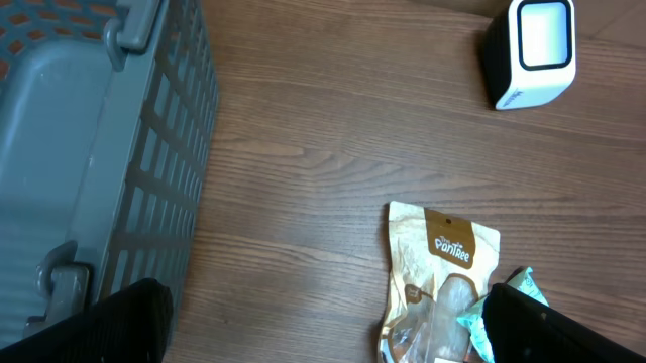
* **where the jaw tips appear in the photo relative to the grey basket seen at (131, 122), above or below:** below
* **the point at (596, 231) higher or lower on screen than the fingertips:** higher
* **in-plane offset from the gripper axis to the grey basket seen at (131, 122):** 85 millimeters to the left, 32 millimeters up
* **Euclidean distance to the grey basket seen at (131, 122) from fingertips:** 116 millimeters
